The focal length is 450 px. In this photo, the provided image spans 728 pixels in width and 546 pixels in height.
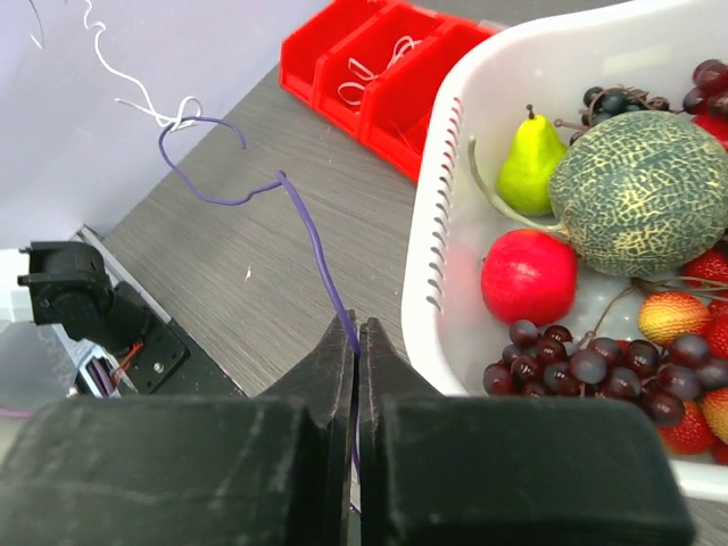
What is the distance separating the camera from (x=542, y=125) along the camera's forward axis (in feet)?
1.203

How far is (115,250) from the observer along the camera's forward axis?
0.675 meters

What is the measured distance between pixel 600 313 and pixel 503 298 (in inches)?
3.65

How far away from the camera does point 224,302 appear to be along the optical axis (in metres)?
0.531

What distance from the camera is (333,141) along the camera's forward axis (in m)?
0.612

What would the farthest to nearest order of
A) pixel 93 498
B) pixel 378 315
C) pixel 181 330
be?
pixel 181 330
pixel 378 315
pixel 93 498

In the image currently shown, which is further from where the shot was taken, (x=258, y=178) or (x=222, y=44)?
(x=222, y=44)

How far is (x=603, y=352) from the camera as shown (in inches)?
10.57

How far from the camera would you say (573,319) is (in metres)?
0.363

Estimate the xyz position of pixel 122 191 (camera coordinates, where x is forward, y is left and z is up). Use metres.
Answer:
(0.767, 0.422, 0.140)

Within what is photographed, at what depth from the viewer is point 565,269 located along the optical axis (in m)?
0.318

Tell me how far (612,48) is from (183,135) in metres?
0.690

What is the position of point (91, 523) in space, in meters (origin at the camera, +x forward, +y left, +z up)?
(0.029, 0.018, -0.017)

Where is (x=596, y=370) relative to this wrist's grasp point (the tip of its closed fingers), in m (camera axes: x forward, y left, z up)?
(0.105, -0.135, -0.038)

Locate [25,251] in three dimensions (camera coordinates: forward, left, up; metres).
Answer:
(0.442, 0.341, 0.021)

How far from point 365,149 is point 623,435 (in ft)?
1.880

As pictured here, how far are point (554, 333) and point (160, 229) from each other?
1.858 ft

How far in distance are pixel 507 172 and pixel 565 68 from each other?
95 millimetres

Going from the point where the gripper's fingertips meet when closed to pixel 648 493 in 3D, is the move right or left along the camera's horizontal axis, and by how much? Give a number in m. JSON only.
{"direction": "right", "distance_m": 0.022}

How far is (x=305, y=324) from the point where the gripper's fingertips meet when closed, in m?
0.327

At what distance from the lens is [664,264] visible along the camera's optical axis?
0.980 feet

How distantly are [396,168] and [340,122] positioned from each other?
0.103m

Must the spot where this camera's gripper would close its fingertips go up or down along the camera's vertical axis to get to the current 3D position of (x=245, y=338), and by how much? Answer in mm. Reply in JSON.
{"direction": "down", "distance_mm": 55}

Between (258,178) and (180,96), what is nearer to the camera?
(258,178)

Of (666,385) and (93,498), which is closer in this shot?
(93,498)

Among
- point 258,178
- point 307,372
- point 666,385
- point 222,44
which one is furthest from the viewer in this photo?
point 222,44

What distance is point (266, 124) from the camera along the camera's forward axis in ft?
2.289
